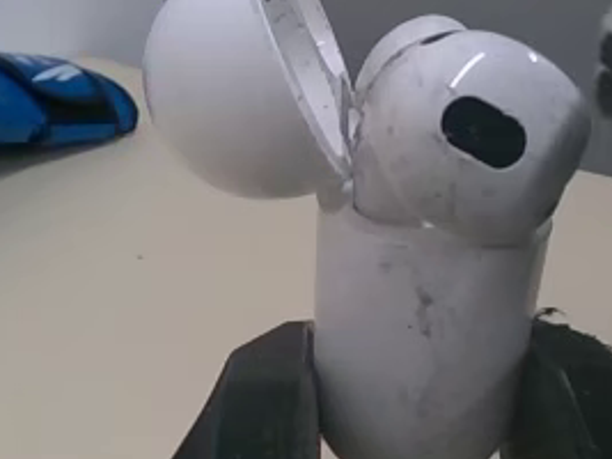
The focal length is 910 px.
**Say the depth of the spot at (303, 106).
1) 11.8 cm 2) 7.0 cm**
2) 7.0 cm

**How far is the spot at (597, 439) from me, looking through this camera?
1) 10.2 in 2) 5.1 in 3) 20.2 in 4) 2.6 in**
4) 2.6 in

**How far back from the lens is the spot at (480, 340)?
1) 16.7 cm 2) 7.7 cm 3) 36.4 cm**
2) 7.7 cm

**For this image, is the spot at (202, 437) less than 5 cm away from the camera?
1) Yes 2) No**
2) No

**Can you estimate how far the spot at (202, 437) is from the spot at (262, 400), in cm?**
0.6 cm.

